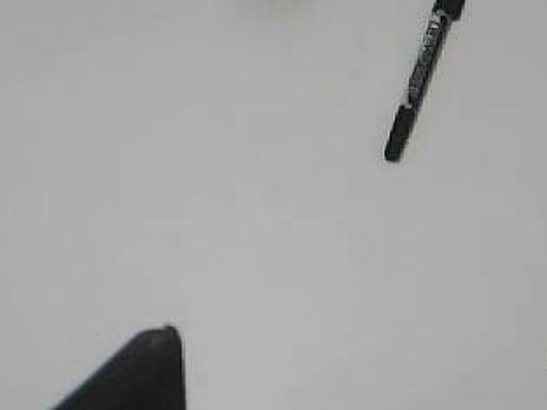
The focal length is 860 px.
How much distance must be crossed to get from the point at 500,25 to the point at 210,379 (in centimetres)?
23.6

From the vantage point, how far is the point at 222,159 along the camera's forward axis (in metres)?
0.410

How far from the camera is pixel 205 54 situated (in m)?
0.443

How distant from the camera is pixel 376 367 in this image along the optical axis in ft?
1.159

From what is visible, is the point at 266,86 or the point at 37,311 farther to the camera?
the point at 266,86

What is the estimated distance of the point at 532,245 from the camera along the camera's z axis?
376mm

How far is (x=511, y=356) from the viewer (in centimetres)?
35.1

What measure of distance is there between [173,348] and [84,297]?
271 millimetres

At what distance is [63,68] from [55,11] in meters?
0.041

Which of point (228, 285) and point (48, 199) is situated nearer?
point (228, 285)

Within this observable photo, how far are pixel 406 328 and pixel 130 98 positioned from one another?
0.588 ft

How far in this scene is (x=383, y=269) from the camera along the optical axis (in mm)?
375

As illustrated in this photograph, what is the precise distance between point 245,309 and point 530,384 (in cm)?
12.1

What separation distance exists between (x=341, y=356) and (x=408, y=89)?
0.138 m

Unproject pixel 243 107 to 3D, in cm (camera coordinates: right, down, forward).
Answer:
(-1.5, -4.8, 42.5)

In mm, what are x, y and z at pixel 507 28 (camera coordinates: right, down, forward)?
(123, -93, 441)

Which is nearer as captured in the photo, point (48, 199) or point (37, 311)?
point (37, 311)

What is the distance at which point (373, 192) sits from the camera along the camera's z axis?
39.5 cm

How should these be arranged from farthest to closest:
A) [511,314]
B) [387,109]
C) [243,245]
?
[387,109] → [243,245] → [511,314]

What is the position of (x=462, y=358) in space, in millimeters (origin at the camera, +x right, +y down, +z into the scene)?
(78, 63, 352)

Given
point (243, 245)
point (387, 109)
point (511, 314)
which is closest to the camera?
point (511, 314)

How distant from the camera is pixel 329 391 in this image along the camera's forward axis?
0.350 meters

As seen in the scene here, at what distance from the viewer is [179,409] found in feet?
0.395
